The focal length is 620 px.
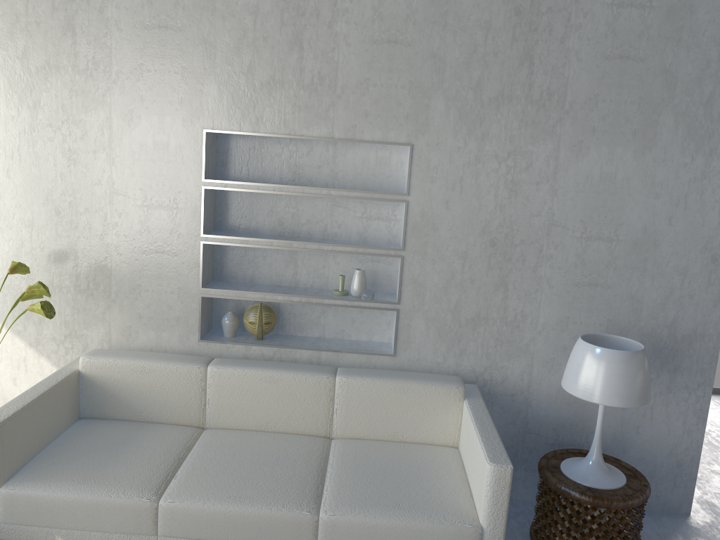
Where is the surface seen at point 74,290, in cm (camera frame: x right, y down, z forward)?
(-134, 9, 293)

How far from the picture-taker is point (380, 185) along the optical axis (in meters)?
3.02

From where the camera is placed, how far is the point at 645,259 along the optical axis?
2.83 meters

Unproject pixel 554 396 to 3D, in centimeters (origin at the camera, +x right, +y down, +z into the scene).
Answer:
(92, 60, 295)

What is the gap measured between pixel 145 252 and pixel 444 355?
1.47 m

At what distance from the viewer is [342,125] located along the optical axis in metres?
2.76

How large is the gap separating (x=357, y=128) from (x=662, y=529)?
2319 mm

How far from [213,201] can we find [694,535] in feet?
8.95

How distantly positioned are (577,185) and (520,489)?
148cm

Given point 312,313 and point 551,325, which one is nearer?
point 551,325

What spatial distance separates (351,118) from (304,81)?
0.26 metres

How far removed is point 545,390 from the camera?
2.95 m

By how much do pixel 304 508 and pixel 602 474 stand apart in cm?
126

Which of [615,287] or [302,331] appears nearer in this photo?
[615,287]

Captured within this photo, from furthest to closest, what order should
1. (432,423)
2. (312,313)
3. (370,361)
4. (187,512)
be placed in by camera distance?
1. (312,313)
2. (370,361)
3. (432,423)
4. (187,512)

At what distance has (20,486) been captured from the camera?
7.25ft

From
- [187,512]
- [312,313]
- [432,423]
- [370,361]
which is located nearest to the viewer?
[187,512]

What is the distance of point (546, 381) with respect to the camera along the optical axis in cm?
294

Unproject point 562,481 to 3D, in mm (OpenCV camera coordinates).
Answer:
(824, 864, 2541)

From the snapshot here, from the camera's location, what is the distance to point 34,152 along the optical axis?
282 cm

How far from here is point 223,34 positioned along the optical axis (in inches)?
107

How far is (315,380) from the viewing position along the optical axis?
2724 millimetres
